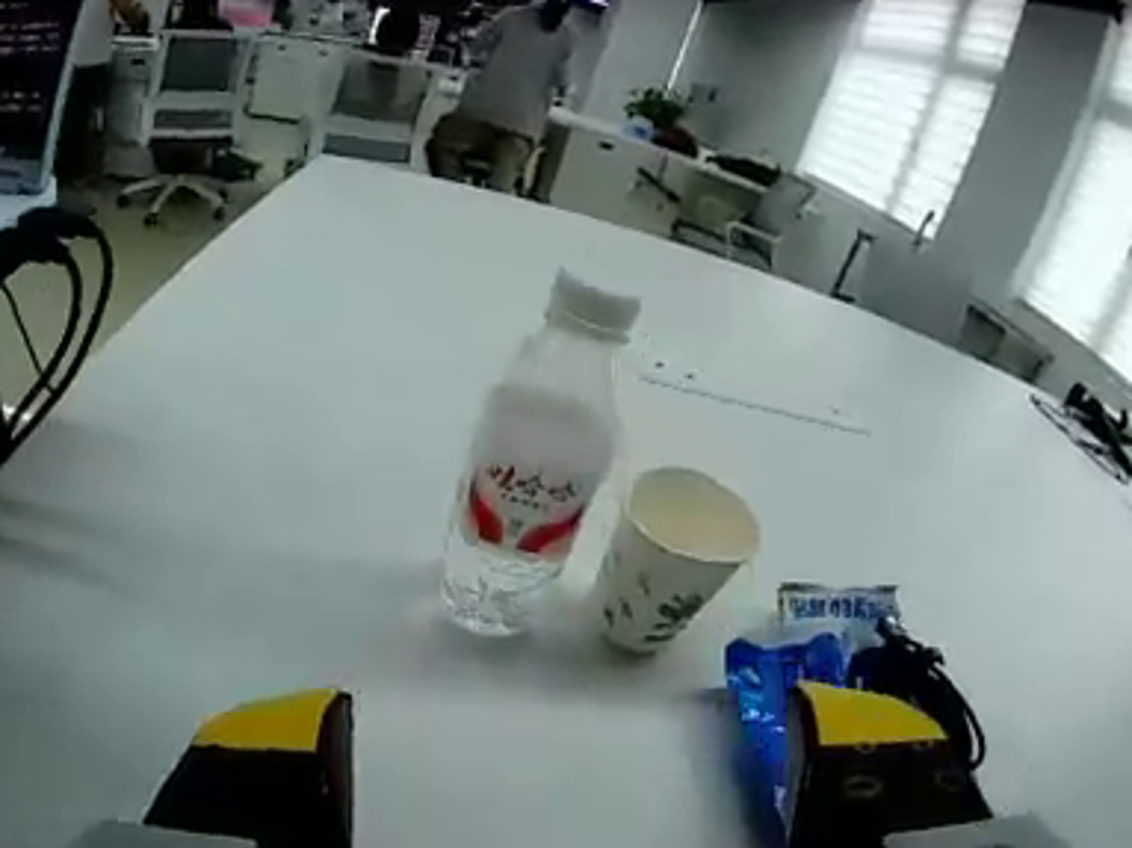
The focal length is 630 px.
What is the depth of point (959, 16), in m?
2.86
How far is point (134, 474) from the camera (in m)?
0.29
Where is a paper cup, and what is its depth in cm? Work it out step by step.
Pixel: (699, 509)
Edges: (598, 619), (723, 488)
Span in pixels = √((723 - 598)² + (619 - 488)²) = 181 px
Physical span ≈ 9.1 cm
Distance = focal length × physical span / span in pixels = 630 × 9.1 / 181 = 31.7 cm
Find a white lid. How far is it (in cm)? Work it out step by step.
Pixel: (598, 311)
Edges: (553, 292), (633, 323)
Span in pixels = √((633 - 553)² + (323 - 292)²) = 86 px
Physical span ≈ 3.1 cm
Distance = focal length × physical span / span in pixels = 630 × 3.1 / 86 = 22.7 cm
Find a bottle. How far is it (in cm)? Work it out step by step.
Pixel: (545, 435)
Edges: (474, 435), (600, 477)
Span in pixels = √((600 - 474)² + (477 - 435)²) = 133 px
Physical span ≈ 5.1 cm
Distance = focal length × physical span / span in pixels = 630 × 5.1 / 133 = 24.2 cm
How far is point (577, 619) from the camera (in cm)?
31.9
